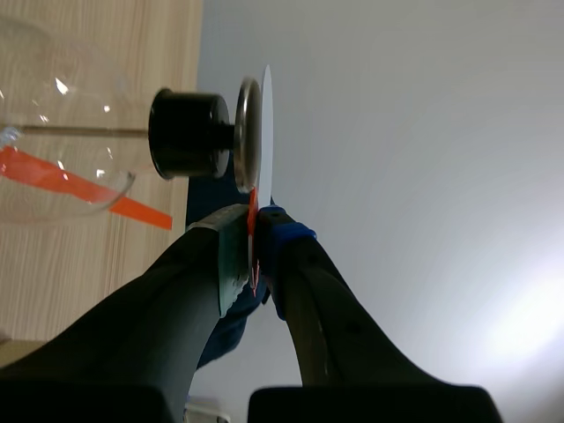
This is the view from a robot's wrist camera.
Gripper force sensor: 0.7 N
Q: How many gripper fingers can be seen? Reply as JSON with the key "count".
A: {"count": 2}
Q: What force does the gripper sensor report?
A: 0.7 N
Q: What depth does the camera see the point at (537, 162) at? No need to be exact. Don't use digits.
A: forty inches
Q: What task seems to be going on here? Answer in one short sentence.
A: The gripper seems to be picking up or moving a knife-like object.
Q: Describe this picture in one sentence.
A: A dark two-fingered gripper holds a thin orange-handled object with a pale blade in front of a grey surface, next to a clear rounded container and a black cylindrical piece with a metal disc on a wooden surface.
